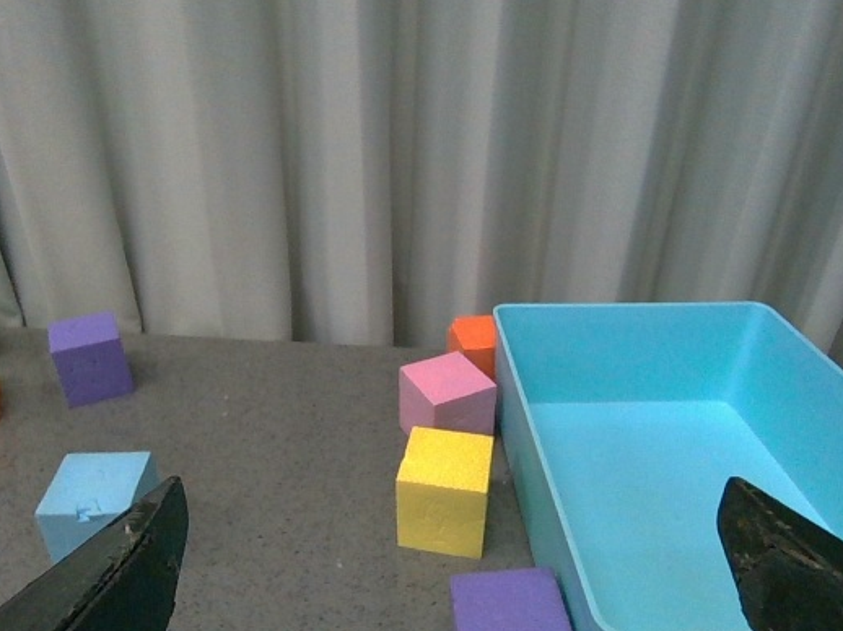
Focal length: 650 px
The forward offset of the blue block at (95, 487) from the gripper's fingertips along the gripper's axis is 0.241 metres.
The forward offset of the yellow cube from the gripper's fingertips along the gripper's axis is 0.256 metres.
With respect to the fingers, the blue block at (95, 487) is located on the left.
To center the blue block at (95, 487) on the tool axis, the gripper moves 0.198 metres left and 0.217 metres down.
